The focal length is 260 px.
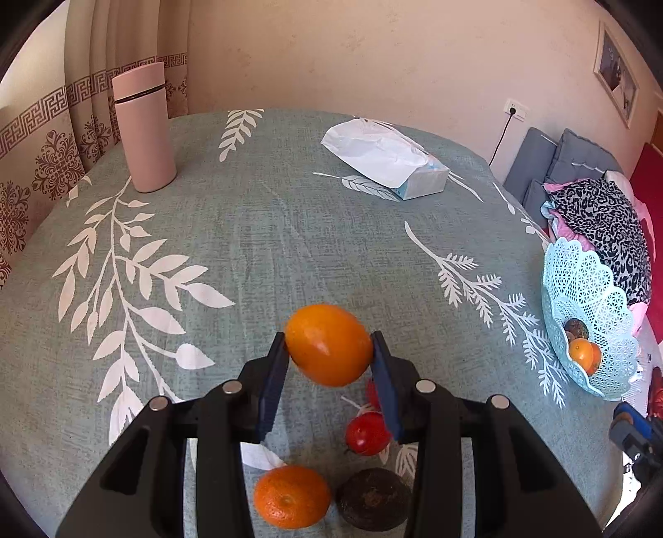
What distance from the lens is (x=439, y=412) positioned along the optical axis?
6.3cm

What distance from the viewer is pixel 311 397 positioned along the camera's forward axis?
149 mm

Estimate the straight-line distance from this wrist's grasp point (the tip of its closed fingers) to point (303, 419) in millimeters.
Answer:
58

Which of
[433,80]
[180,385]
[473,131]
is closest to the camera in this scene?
[180,385]

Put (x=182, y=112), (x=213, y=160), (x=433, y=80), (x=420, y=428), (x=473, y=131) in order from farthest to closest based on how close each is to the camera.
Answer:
(x=473, y=131) > (x=433, y=80) > (x=182, y=112) > (x=213, y=160) > (x=420, y=428)

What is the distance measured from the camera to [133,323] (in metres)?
0.153

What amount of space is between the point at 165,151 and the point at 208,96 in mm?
786

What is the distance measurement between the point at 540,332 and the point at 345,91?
102.6 cm

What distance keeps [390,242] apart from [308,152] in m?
0.196

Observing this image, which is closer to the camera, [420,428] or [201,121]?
[420,428]

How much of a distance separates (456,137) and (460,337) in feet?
4.047

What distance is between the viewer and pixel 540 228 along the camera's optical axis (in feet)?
1.125

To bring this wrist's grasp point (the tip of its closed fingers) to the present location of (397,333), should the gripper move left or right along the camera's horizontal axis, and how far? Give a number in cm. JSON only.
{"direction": "right", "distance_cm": 5.3}

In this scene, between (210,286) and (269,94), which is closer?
(210,286)

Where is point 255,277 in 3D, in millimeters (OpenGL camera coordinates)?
(-59, -3, -201)

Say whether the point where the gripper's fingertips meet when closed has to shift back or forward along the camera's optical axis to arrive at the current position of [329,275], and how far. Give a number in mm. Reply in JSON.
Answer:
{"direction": "forward", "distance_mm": 82}

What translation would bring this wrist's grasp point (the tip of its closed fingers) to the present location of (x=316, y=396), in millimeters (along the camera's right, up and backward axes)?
(-7, -43, -19)

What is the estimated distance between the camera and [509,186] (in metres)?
1.206

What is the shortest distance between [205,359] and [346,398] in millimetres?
97

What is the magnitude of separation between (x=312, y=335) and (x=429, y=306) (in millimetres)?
140

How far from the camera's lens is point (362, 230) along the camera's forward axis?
0.253 metres

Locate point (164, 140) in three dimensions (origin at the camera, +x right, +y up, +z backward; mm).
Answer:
(-198, 162, -231)

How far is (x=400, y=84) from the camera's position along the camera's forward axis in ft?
2.679

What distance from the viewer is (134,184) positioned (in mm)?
249

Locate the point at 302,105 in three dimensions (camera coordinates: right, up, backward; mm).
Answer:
(-102, 673, -854)

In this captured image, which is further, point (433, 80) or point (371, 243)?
point (433, 80)

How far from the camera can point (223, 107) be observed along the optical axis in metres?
0.792
